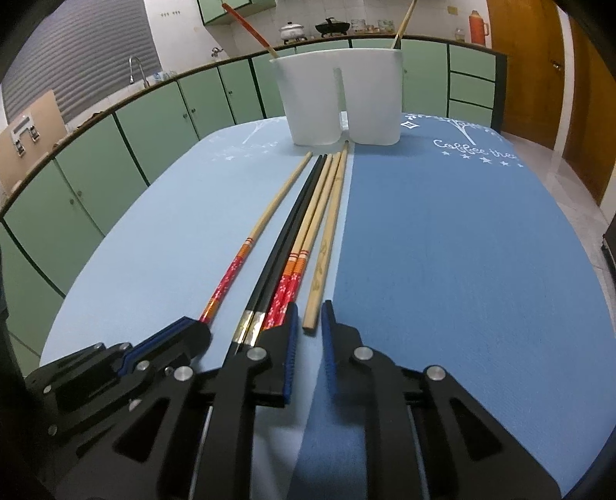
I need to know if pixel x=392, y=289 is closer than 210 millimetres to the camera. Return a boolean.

true

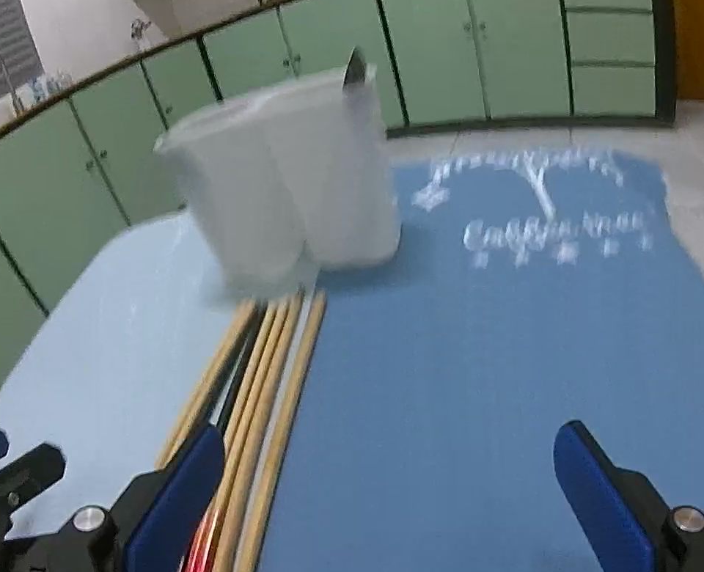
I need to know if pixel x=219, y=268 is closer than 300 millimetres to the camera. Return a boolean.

false

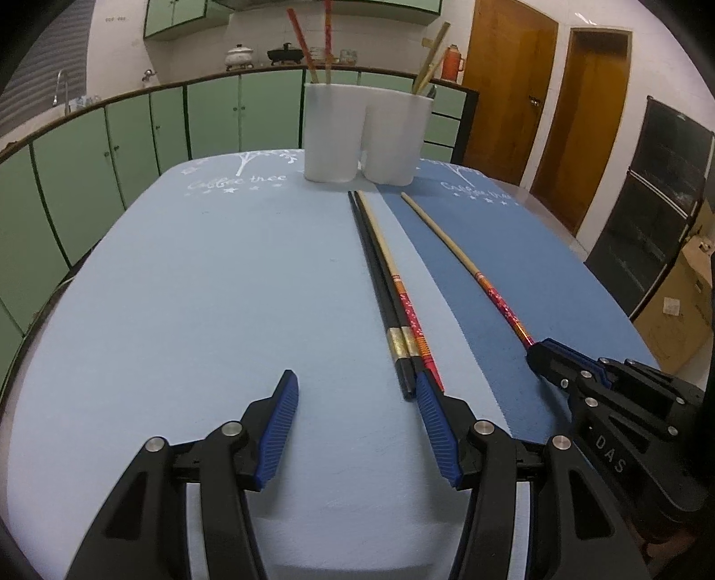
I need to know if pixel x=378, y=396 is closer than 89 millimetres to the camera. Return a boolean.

false

